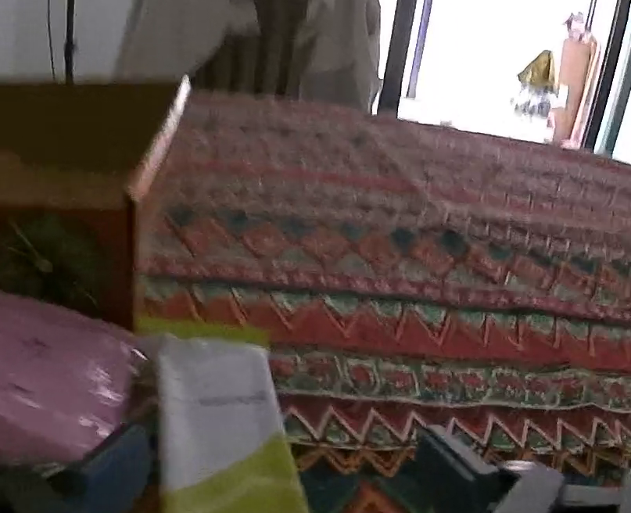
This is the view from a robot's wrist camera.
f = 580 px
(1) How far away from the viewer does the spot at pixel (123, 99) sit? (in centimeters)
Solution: 40.6 centimeters
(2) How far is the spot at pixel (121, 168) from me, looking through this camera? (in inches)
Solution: 16.6 inches
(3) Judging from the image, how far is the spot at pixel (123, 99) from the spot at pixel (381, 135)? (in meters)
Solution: 0.286 meters
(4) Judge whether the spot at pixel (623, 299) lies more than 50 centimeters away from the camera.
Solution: No
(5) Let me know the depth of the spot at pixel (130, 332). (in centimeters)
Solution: 24.5 centimeters
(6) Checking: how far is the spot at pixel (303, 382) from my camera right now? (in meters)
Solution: 0.246 meters
